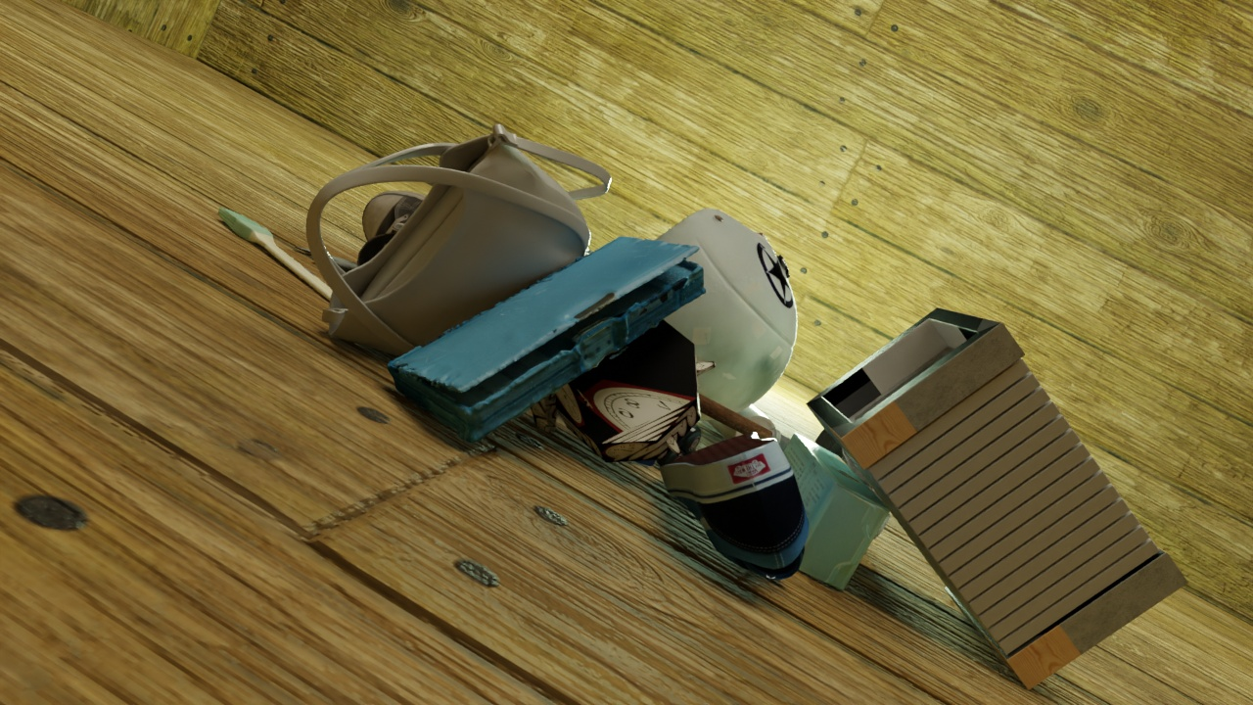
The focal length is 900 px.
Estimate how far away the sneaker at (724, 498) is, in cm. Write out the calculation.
Edge pixels: (723, 440), (775, 579)
Real size across the view ~ 10.9 cm
Apparent size = sqrt((775 - 723)**2 + (579 - 440)**2) = 148 px
Distance from the camera = focal length * real size / apparent size = 900 * 10.9 / 148 = 66.3 cm
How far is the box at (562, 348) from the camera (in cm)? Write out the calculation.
Edge pixels: (412, 400), (697, 248)
Real size across the view ~ 22.7 cm
Apparent size = sqrt((697 - 412)**2 + (400 - 248)**2) = 323 px
Distance from the camera = focal length * real size / apparent size = 900 * 22.7 / 323 = 63.3 cm
